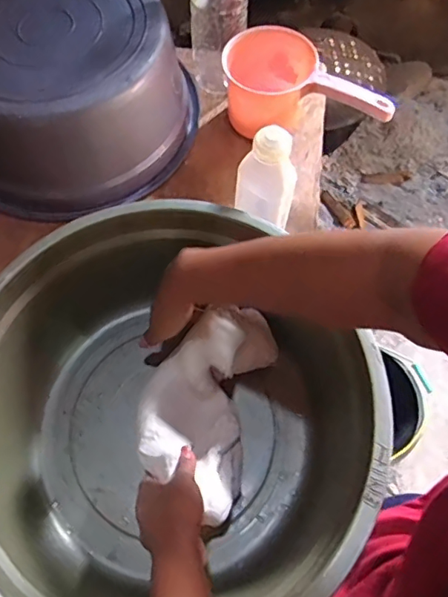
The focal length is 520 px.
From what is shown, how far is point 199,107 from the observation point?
0.864 metres

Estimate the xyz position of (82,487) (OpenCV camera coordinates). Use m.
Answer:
(-0.165, 0.218, 0.610)

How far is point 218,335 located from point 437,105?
78.28 inches

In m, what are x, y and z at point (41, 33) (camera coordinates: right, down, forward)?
(-0.252, -0.368, 0.674)

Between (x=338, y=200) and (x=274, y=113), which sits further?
(x=338, y=200)

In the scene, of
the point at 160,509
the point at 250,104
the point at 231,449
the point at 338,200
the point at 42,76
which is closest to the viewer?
the point at 160,509

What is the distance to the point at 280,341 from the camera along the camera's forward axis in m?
0.664

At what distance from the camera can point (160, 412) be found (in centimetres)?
59.2

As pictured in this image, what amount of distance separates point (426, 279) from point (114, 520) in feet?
1.493

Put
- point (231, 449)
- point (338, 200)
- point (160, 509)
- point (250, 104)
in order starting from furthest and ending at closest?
point (338, 200)
point (250, 104)
point (231, 449)
point (160, 509)

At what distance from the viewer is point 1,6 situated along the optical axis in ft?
2.244

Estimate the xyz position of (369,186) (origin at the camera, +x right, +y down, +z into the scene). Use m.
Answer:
(0.555, -0.431, 1.978)

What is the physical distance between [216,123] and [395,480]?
117.5cm

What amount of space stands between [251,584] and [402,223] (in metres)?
1.682

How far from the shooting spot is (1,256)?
0.736 metres

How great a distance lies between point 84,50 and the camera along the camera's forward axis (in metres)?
0.668

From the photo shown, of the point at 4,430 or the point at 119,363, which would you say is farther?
the point at 119,363

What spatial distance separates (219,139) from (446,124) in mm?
1606

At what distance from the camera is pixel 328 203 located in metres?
1.917

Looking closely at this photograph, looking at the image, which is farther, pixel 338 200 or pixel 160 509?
pixel 338 200

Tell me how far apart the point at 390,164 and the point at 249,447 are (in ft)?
5.340

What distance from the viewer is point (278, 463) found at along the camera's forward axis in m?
0.627

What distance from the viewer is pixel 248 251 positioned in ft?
1.441
